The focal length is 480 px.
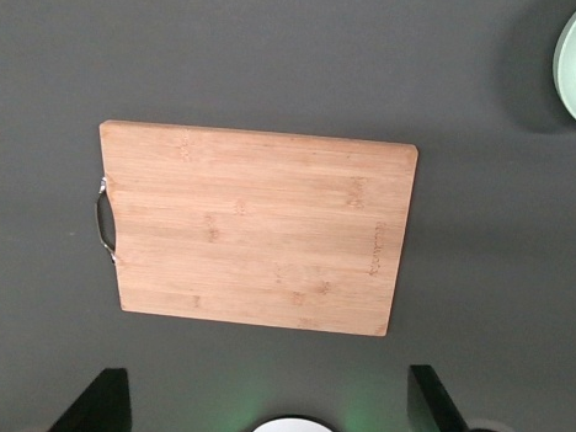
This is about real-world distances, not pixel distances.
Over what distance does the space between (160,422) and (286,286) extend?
312 millimetres

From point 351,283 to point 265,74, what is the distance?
25.2 cm

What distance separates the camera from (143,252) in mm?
562

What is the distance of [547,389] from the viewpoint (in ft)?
1.979

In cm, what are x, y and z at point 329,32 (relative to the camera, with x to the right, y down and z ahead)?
(3.9, -17.5, 45.2)

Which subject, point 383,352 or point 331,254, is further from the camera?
point 383,352

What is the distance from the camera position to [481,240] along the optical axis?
0.526m

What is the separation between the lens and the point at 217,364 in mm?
636

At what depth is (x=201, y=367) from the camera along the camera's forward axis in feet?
2.102

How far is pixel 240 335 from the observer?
612mm

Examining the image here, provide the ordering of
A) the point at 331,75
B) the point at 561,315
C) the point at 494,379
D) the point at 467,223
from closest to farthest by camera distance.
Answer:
the point at 331,75, the point at 467,223, the point at 561,315, the point at 494,379

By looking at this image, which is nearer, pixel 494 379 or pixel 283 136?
pixel 283 136

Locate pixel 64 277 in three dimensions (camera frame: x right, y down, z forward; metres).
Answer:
(-0.279, 0.077, 0.600)

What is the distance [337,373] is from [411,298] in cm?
14.8

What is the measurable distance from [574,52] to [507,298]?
0.278 meters

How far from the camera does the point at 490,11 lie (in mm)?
431

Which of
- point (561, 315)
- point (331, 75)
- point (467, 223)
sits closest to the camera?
point (331, 75)

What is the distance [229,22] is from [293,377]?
1.448ft

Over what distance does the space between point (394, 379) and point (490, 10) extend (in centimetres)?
44.7

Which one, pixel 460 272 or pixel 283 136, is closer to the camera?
pixel 283 136

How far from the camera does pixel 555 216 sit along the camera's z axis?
506 millimetres

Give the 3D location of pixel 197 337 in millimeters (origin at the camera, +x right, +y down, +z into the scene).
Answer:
(-117, 158, 620)

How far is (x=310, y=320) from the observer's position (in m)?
0.581
